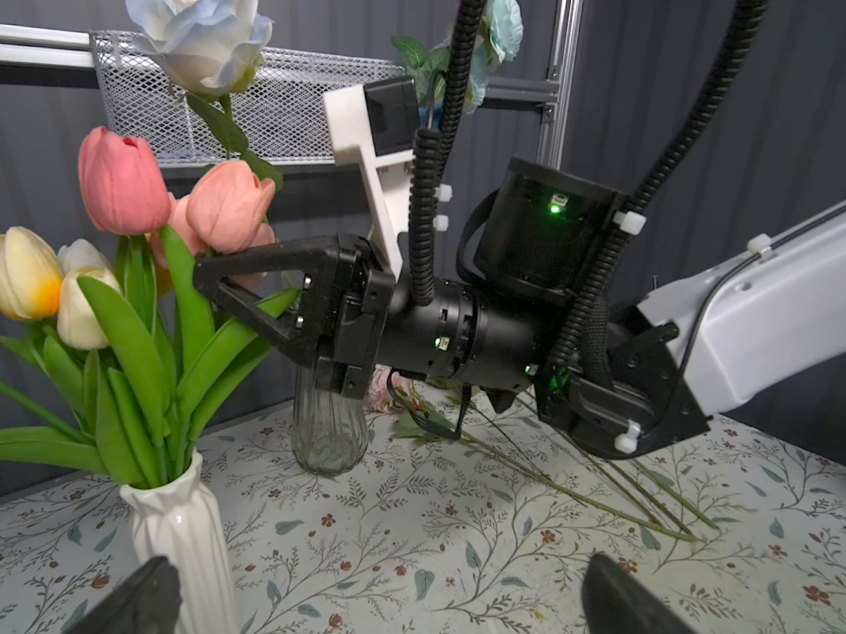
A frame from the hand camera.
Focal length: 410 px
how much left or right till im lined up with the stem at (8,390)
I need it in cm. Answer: Probably 19 cm to the left.
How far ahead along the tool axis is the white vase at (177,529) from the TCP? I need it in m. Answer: I'd say 0.13 m.
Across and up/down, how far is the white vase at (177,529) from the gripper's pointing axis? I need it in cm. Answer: To center the white vase at (177,529) on the tool axis, the gripper moves 13 cm to the left and 14 cm down.
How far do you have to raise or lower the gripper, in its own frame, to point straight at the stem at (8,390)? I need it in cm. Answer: The gripper's vertical error to the stem at (8,390), expressed in its own frame, is 3 cm down.
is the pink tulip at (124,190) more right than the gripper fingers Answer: No
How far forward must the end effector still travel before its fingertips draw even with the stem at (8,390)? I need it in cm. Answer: Looks like 12 cm.
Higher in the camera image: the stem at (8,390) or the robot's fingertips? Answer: The stem at (8,390) is higher in the camera image.
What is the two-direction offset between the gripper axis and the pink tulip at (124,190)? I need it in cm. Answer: To line the gripper up with the pink tulip at (124,190) in its own frame, it should move 13 cm to the left and 6 cm up.
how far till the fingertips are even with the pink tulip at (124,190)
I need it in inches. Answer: The pink tulip at (124,190): 7 in.
